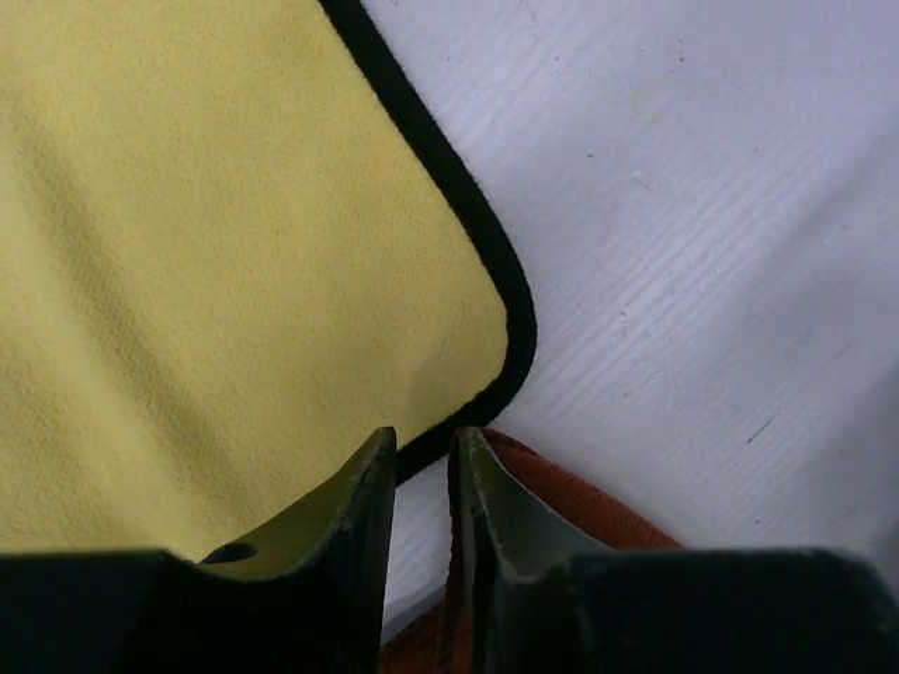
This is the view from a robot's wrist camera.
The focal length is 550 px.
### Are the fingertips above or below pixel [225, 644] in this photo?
above

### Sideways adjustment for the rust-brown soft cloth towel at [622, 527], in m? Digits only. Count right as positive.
+0.058

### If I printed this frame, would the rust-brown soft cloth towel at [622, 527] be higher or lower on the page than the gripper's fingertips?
lower

